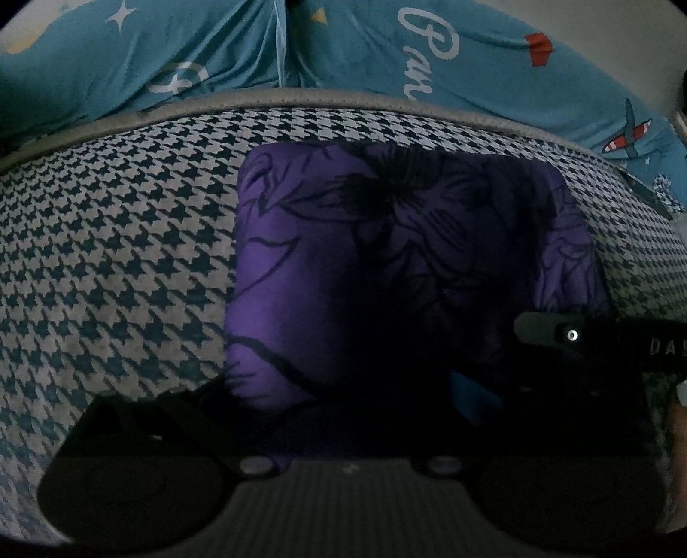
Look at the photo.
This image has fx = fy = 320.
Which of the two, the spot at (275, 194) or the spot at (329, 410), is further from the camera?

Between the spot at (329, 410) and the spot at (275, 194), the one that lies farther from the camera is the spot at (275, 194).

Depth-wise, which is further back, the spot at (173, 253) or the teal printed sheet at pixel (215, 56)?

Comparing the teal printed sheet at pixel (215, 56) and the spot at (173, 253), the more distant object is the teal printed sheet at pixel (215, 56).

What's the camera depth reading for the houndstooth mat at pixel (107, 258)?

The picture puts the houndstooth mat at pixel (107, 258) at a depth of 6.7 in.

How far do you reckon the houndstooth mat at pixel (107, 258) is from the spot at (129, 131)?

Between the houndstooth mat at pixel (107, 258) and the spot at (129, 131), the distance is 7.2 in.

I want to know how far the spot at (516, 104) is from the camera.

The camera is separated from the spot at (516, 104) by 13.4 in.

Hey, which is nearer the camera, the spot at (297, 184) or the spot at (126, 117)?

Measured from the camera, the closer of the spot at (297, 184) and the spot at (126, 117) is the spot at (297, 184).

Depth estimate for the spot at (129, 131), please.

The range from the camera to the spot at (129, 131) is 9.8 in.

